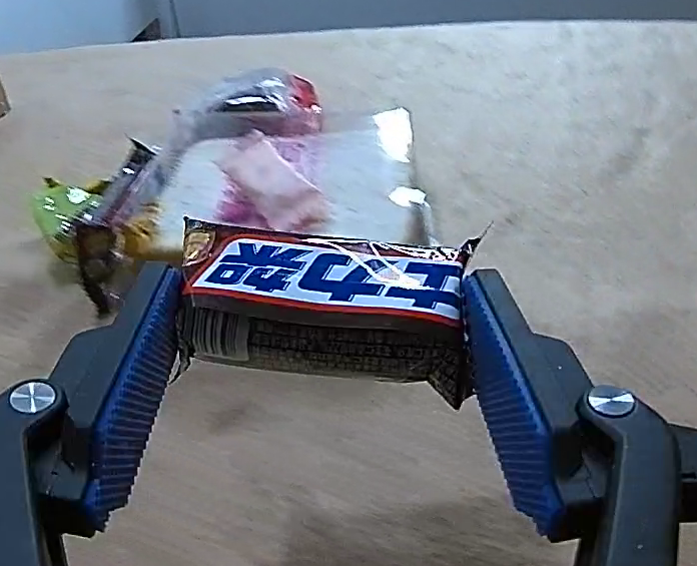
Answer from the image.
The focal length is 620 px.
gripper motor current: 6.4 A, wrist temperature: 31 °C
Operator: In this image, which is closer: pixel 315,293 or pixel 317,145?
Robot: Pixel 315,293.
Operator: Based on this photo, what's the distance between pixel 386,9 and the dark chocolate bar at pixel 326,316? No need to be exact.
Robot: About 78 centimeters.
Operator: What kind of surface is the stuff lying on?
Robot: A pale tan surface that looks like a wooden tabletop.
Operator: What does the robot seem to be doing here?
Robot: It seems to be picking up or moving a wrapped snack, with the package held between its jaws.
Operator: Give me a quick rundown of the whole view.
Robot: Two dark jaws with blue ridged pads are gripping a wrapped bar with blue lettering on a white label. Behind it is a blurry pile of other packages, including a clear and white one with pink on it and something green at the left. It all sits over a pale tan surface.
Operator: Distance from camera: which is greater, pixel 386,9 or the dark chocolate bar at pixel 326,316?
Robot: Pixel 386,9.
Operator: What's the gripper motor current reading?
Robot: The gripper motor current is 6.4 A.
